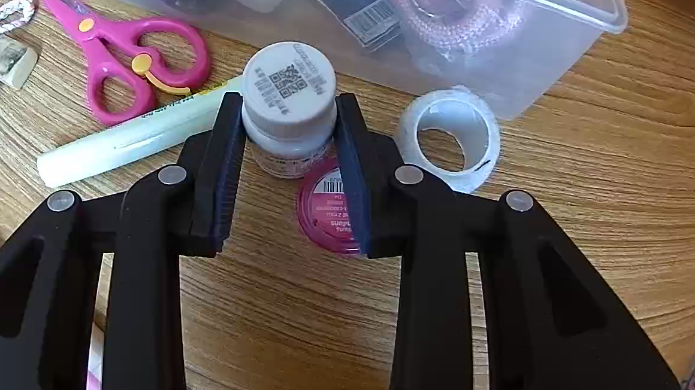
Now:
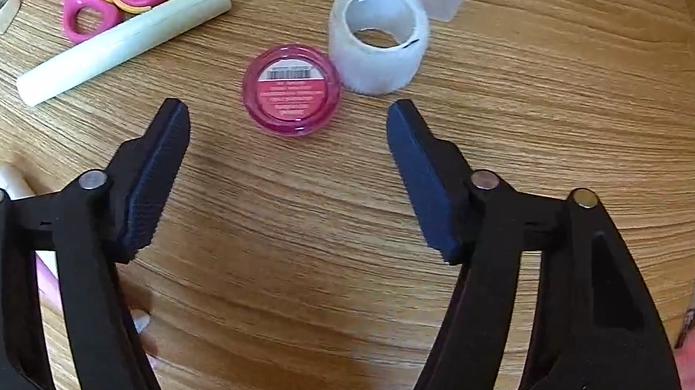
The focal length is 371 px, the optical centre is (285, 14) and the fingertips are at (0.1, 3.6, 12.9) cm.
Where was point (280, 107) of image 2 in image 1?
[336, 224]
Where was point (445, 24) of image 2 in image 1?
[509, 123]
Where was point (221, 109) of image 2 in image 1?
[272, 216]
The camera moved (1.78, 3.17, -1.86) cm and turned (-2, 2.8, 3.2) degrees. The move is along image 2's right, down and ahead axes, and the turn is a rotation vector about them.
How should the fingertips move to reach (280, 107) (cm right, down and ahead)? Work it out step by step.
In image 1: (336, 224)
Lens distortion: too large to triangulate
Depth by eye ~ 12.8 cm
Right of the camera = (x - centre x) * depth / focal length = (280 - 285) * 12.8 / 371 = -0.2 cm
Down from the camera = (y - centre y) * depth / focal length = (107 - 14) * 12.8 / 371 = 3.2 cm
Offset = (right, down, depth) - fingertips = (-0.2, 3.2, 12.8) - (0.1, 3.6, 12.9) = (-0.3, -0.4, -0.1) cm
Would the fingertips close on that exact spot? yes
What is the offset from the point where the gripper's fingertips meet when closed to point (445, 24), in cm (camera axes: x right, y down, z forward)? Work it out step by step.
In image 1: (509, 123)
Lens distortion: too large to triangulate
Depth by eye ~ 15.7 cm
Right of the camera ~ 7.2 cm
Down from the camera ~ 0.4 cm
Offset = (right, down, depth) - fingertips = (7.2, 0.4, 15.7) - (0.1, 3.6, 12.9) = (7.1, -3.2, 2.8) cm
Would the fingertips close on that exact spot? no
